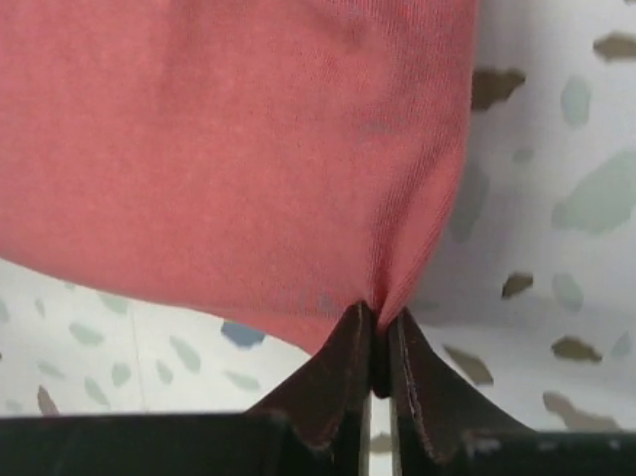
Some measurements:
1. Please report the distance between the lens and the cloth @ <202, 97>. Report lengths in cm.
It's 15.9 cm away.
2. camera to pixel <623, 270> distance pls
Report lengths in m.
Pixel <623, 270> sits about 0.137 m away.
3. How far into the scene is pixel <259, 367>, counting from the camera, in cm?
About 20.4 cm.
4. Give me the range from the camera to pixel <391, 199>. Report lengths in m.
0.141 m, roughly.
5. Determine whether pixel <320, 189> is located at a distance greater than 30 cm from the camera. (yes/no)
no
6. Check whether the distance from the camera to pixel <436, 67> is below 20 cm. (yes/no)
yes
